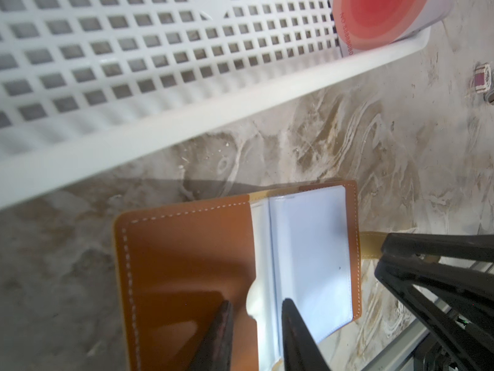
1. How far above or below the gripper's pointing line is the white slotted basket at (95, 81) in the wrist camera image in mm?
88 up
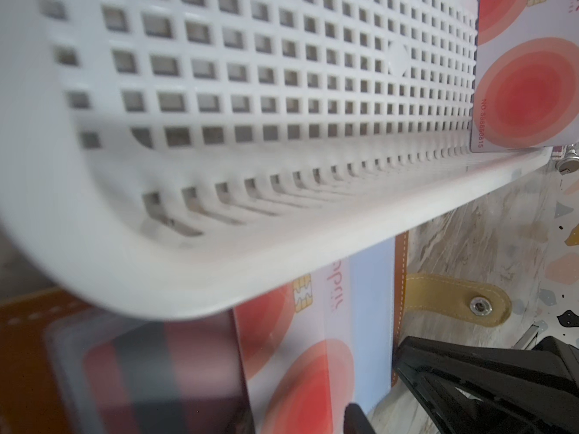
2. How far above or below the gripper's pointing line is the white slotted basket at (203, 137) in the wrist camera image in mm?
79 up
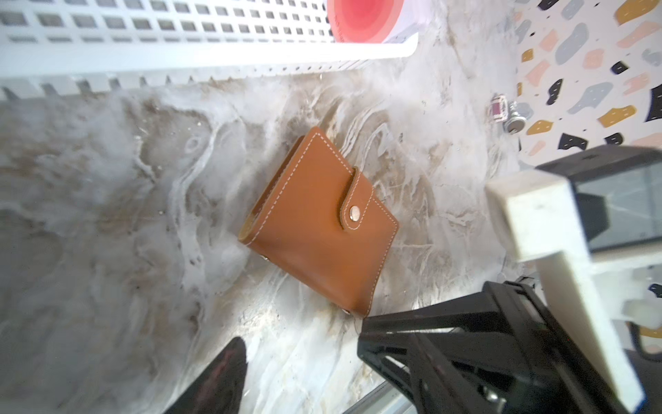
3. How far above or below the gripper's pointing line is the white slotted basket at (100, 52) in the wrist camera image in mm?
97 up
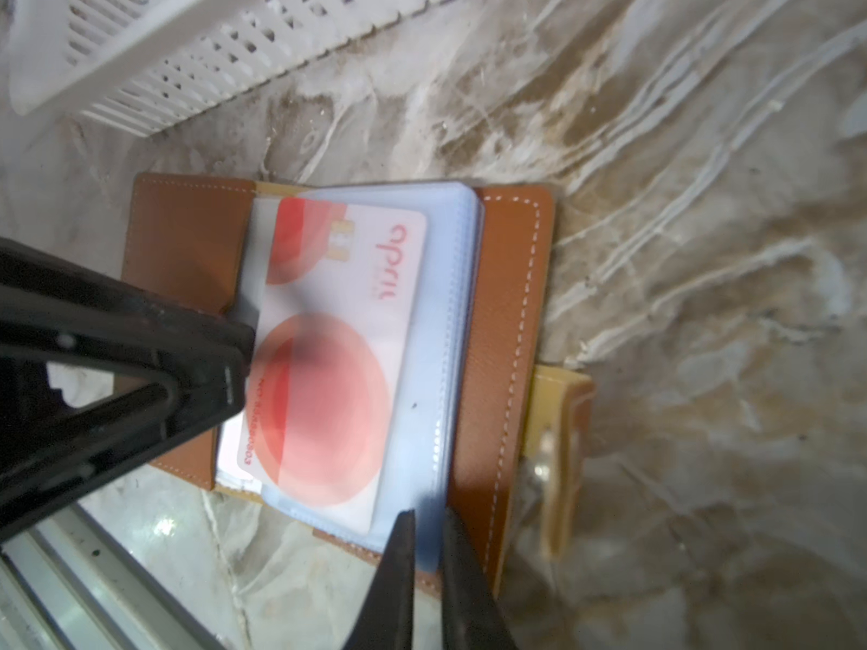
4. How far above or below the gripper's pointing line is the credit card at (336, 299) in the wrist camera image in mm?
46 up
